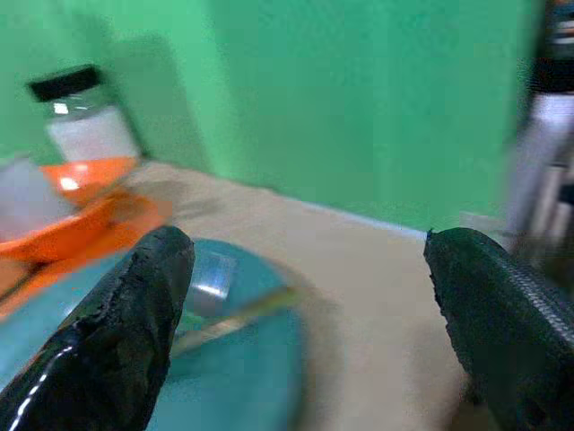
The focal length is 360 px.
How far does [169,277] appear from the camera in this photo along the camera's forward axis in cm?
8.2

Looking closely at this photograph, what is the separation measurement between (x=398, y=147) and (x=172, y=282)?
0.220 m

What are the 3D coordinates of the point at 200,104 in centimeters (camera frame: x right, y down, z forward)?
(-9.5, -12.0, 40.0)

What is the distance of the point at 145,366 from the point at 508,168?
0.232m

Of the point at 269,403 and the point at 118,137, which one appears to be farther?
the point at 118,137

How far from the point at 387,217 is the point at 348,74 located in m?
0.120

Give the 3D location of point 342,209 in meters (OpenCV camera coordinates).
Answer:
(0.051, -0.004, 0.338)

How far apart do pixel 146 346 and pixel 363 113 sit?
238 millimetres

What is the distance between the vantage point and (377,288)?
25.3 centimetres

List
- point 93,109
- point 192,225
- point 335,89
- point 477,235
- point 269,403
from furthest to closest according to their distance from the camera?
point 93,109 > point 192,225 > point 335,89 > point 269,403 > point 477,235

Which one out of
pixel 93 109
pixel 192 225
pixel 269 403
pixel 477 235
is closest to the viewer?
pixel 477 235

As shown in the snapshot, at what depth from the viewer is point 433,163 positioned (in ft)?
0.832

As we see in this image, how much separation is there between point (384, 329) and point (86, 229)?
0.281 metres

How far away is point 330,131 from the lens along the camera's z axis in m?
0.298

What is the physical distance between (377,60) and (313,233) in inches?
5.82

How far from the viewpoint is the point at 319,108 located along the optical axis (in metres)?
0.293

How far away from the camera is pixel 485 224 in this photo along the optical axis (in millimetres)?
252

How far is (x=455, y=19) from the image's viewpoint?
0.649ft

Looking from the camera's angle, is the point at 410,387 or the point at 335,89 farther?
the point at 335,89

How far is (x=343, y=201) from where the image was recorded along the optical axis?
0.331 meters

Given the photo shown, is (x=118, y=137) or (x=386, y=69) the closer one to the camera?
(x=386, y=69)

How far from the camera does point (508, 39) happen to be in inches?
7.36

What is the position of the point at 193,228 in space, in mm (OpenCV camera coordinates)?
(-95, 15, 372)
